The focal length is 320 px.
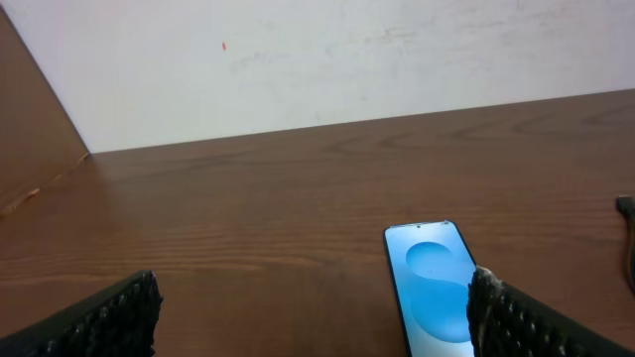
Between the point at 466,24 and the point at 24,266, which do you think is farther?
the point at 466,24

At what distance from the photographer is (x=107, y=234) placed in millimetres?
415

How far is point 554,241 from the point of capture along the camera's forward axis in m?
0.300

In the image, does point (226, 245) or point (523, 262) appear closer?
point (523, 262)

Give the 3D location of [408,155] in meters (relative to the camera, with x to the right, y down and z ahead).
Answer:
(0.129, -0.034, 0.473)

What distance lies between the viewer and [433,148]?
1.574 feet

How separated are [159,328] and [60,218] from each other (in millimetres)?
308

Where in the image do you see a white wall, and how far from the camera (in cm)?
[317, 59], 54.2 cm

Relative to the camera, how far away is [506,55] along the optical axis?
1.729 feet

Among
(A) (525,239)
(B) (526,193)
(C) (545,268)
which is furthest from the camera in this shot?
(B) (526,193)

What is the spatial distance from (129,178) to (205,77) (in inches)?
8.53

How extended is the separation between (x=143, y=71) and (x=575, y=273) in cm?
66.2

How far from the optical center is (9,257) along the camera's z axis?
1.327 feet

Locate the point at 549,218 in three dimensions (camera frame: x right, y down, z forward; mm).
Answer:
(233, 41, 326)

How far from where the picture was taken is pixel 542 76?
1.786 feet

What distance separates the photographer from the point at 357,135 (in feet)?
1.809

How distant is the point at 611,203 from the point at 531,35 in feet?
1.031

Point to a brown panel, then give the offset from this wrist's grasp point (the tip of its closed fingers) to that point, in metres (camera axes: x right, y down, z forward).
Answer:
(30,130), offset (-0.497, -0.116, 0.452)

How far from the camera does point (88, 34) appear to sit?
1.758 ft
